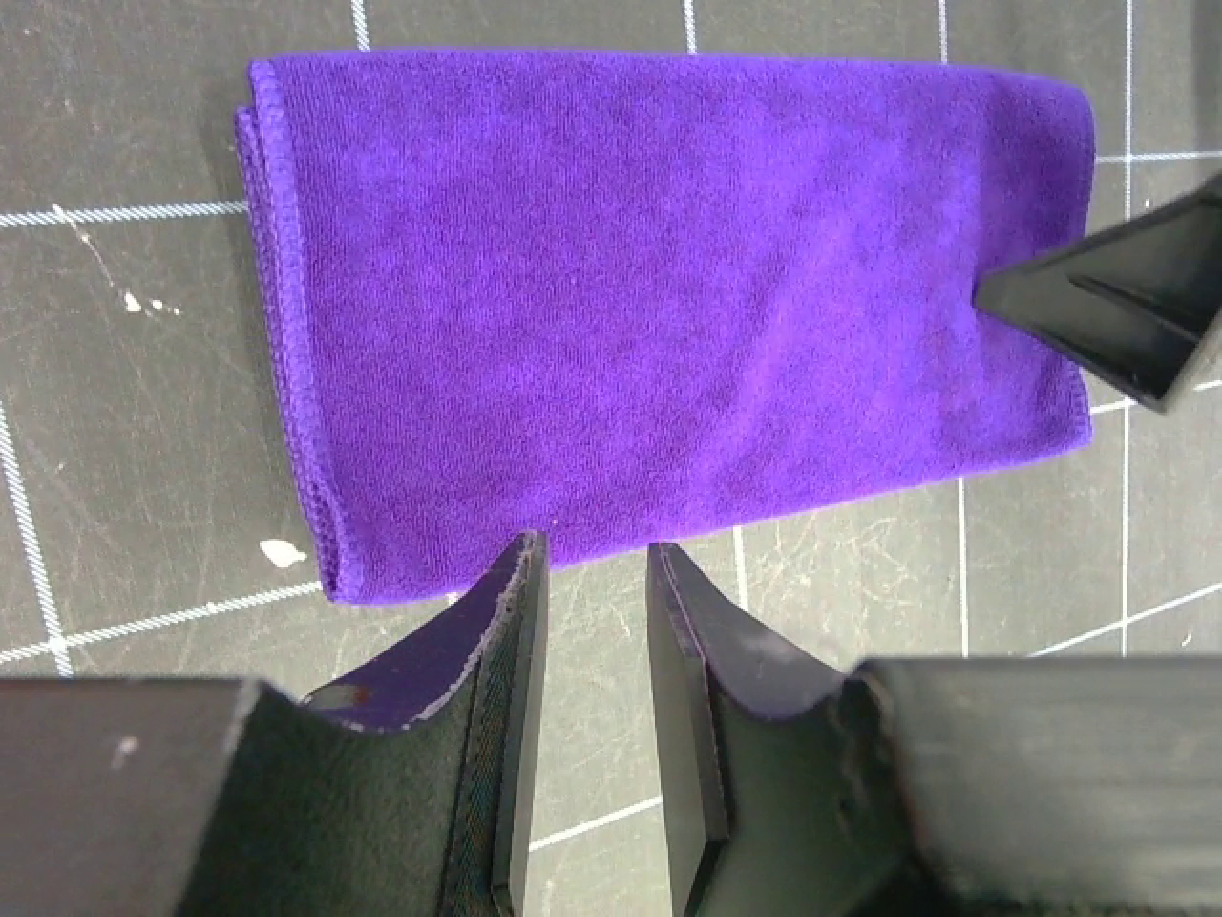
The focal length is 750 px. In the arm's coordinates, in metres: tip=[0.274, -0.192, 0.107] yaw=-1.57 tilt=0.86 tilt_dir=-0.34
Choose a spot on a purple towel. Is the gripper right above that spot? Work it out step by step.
Purple towel: at (600, 300)
Where the gripper would land: (497, 502)
Gap right in the picture ≈ 0.032 m
Gap up in the picture ≈ 0.061 m
Picture right, in the arm's axes = (cos(yaw), sin(yaw)) = (cos(-1.57), sin(-1.57)) = (0.001, -1.000)
Picture up, in the arm's axes = (-sin(yaw), cos(yaw)) = (1.000, 0.001)
Move = gap right × picture right + gap up × picture up = 0.032 × (0.001, -1.000) + 0.061 × (1.000, 0.001) = (0.061, -0.032) m
New position = tip + move = (0.274, -0.192) + (0.061, -0.032) = (0.335, -0.224) m
Distance to move = √(0.061² + (-0.032)²) = 0.069 m
Lined up (within 0.02 m)? 0.069 ≥ 0.02, so no
